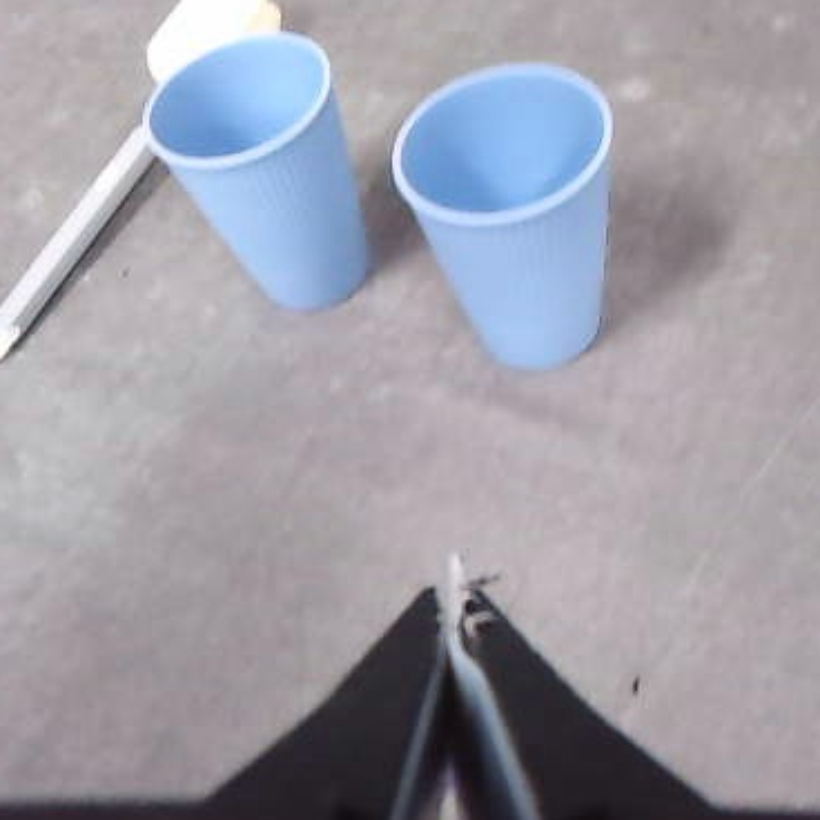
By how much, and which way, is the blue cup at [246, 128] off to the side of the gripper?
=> Left by 95 mm.
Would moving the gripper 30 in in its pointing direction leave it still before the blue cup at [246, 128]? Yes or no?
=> No.
